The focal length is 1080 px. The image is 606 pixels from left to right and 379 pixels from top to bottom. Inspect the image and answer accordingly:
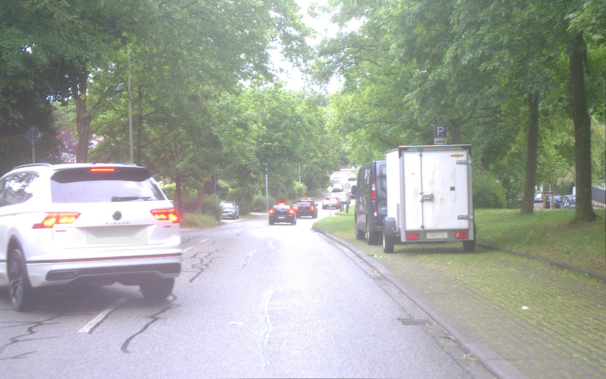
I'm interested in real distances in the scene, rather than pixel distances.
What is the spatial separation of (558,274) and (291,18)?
1842cm

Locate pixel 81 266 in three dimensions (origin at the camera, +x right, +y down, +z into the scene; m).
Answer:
(-2.29, 0.84, 11.32)

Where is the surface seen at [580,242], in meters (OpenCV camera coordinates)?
(4.93, 1.00, 19.06)

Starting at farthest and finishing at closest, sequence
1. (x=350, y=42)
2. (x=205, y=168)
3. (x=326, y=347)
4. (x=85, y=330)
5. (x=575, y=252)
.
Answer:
(x=205, y=168) > (x=350, y=42) > (x=575, y=252) > (x=85, y=330) > (x=326, y=347)

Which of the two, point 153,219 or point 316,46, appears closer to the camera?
point 153,219

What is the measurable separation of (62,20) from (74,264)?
19540 mm

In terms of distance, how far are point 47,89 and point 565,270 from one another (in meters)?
21.4

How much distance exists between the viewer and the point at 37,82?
31.4m

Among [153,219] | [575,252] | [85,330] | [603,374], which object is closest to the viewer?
[603,374]

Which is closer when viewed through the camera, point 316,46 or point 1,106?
point 1,106

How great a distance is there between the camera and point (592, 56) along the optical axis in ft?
71.1

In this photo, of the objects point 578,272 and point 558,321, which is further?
point 578,272

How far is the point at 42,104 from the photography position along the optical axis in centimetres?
3320

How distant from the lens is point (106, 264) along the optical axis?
1139 cm

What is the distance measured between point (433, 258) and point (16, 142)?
1675 centimetres

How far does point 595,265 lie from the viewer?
51.0 ft

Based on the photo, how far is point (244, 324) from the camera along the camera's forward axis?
35.4 feet

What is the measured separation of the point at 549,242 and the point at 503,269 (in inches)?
171

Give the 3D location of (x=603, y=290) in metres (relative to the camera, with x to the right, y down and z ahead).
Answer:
(3.71, 1.28, 13.27)

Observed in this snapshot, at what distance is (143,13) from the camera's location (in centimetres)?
2917

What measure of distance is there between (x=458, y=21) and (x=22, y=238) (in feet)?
23.0

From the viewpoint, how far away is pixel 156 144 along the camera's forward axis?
55.8 metres

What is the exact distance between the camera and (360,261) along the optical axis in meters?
19.9
